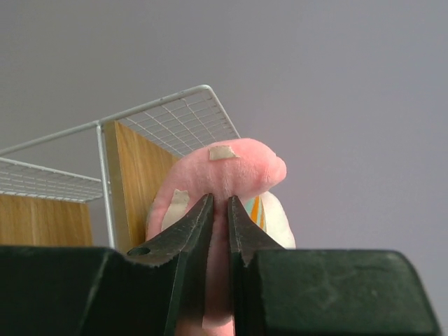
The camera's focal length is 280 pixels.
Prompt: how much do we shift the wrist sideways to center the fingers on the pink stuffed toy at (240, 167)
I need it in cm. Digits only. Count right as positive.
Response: +1.1

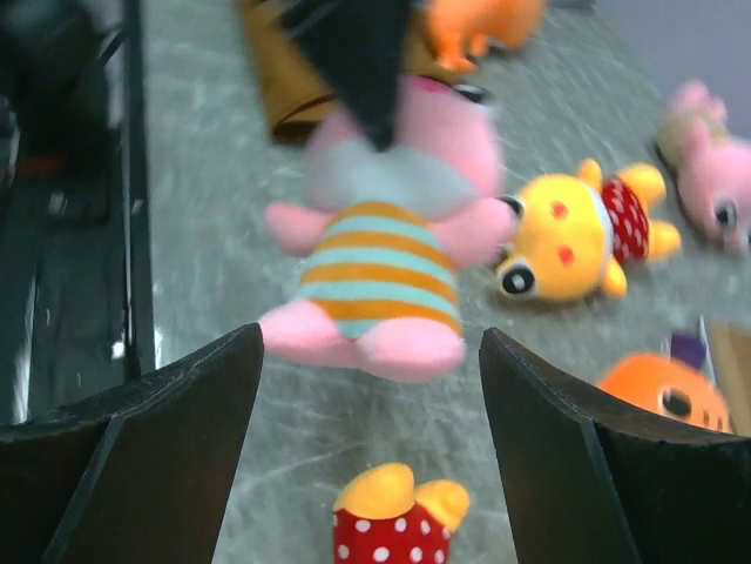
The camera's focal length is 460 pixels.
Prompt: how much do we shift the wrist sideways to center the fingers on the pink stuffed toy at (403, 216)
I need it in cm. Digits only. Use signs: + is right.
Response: +1.4

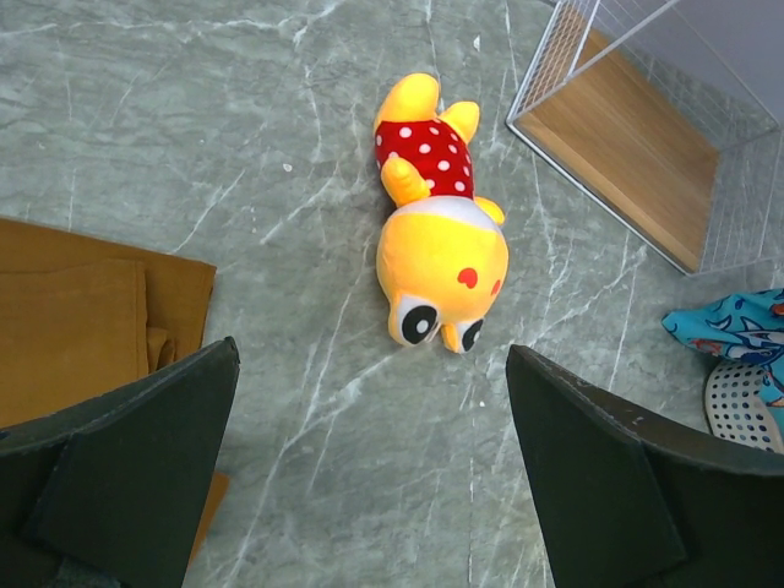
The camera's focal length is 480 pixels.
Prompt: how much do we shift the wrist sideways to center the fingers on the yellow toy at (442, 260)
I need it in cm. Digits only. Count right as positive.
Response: +3.9

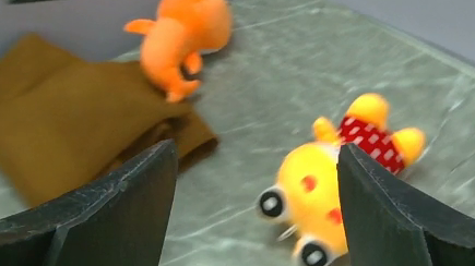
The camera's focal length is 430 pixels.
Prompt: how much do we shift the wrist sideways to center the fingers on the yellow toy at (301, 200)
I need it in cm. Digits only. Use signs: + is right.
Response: +3.5

